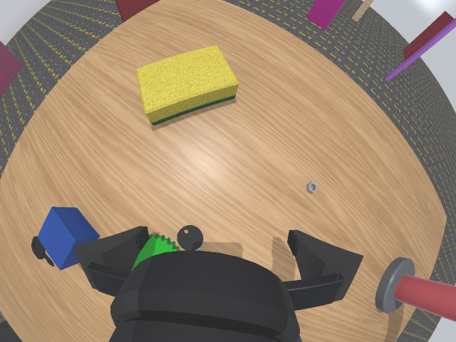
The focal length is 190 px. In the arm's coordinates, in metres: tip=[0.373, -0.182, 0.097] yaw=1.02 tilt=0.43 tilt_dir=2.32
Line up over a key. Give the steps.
Key: at (190, 238)
Going straight down, the gripper lands at: (214, 229)
Offset right in the image ~ -0.021 m
Offset up in the image ~ -0.007 m
Image right, in the arm's axes = (cos(yaw), sin(yaw)) = (cos(1.02), sin(1.02)) = (0.523, 0.852)
Image up, in the arm's axes = (-sin(yaw), cos(yaw)) = (-0.852, 0.523)
Move = offset right * image right + offset up * image up = -0.021 * (0.523, 0.852) + (-0.007) * (-0.852, 0.523) = (-0.005, -0.022) m
New position = tip + move = (0.373, -0.182) + (-0.005, -0.022) = (0.368, -0.204) m
Distance to move = sqrt((-0.005)**2 + (-0.022)**2) = 0.023 m
Lined up before the move (within 0.02 m)? 0.023 >= 0.02, so no
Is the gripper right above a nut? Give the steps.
Nut: at (313, 185)
Going straight down, the gripper lands at: (214, 229)
Offset right in the image ~ 0.100 m
Offset up in the image ~ 0.042 m
Image right, in the arm's axes = (cos(yaw), sin(yaw)) = (cos(1.02), sin(1.02)) = (0.523, 0.852)
Image up, in the arm's axes = (-sin(yaw), cos(yaw)) = (-0.852, 0.523)
Move = offset right * image right + offset up * image up = 0.100 * (0.523, 0.852) + 0.042 * (-0.852, 0.523) = (0.017, 0.107) m
New position = tip + move = (0.373, -0.182) + (0.017, 0.107) = (0.390, -0.075) m
Distance to move = sqrt(0.017**2 + 0.107**2) = 0.108 m
Lined up (within 0.02 m)? 0.108 >= 0.02, so no
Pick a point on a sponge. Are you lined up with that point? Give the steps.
Sponge: at (185, 83)
Going straight down, the gripper lands at: (214, 229)
Offset right in the image ~ -0.031 m
Offset up in the image ~ 0.129 m
Image right, in the arm's axes = (cos(yaw), sin(yaw)) = (cos(1.02), sin(1.02)) = (0.523, 0.852)
Image up, in the arm's axes = (-sin(yaw), cos(yaw)) = (-0.852, 0.523)
Move = offset right * image right + offset up * image up = -0.031 * (0.523, 0.852) + 0.129 * (-0.852, 0.523) = (-0.126, 0.041) m
New position = tip + move = (0.373, -0.182) + (-0.126, 0.041) = (0.247, -0.141) m
Distance to move = sqrt((-0.126)**2 + 0.041**2) = 0.133 m
Lined up (within 0.02 m)? 0.133 >= 0.02, so no
